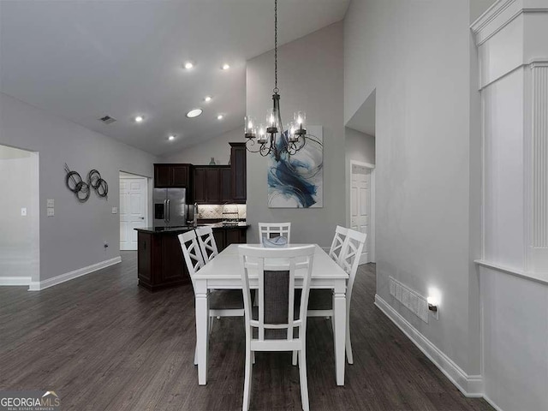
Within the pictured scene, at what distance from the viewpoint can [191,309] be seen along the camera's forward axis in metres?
3.46

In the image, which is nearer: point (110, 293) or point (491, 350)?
point (491, 350)

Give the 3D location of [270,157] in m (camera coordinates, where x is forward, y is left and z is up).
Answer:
(5.05, 0.07, 0.85)

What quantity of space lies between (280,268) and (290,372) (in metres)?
0.97

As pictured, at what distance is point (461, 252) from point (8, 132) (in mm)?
5263

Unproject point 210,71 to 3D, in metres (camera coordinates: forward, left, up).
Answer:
(5.00, 1.11, 2.34)

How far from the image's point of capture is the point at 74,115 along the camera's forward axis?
15.6 ft

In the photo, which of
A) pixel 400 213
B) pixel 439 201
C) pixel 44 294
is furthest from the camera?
pixel 44 294

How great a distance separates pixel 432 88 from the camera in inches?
90.5

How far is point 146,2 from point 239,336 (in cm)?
372

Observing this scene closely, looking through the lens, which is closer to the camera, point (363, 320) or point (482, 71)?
point (482, 71)

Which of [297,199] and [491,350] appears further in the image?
[297,199]

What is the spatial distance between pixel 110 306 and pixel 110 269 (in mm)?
2389

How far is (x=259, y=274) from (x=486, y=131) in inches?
67.6

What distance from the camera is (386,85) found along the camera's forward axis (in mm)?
3225

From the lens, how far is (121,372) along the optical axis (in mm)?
2143

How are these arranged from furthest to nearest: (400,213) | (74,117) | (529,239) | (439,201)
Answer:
(74,117)
(400,213)
(439,201)
(529,239)

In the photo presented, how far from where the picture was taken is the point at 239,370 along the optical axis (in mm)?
2174

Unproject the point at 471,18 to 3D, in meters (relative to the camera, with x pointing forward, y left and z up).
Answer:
(1.86, -1.28, 1.22)

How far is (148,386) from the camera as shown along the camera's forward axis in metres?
1.97

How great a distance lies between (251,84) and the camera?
17.0 feet

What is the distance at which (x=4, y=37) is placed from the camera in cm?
299

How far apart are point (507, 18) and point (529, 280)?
58.7 inches
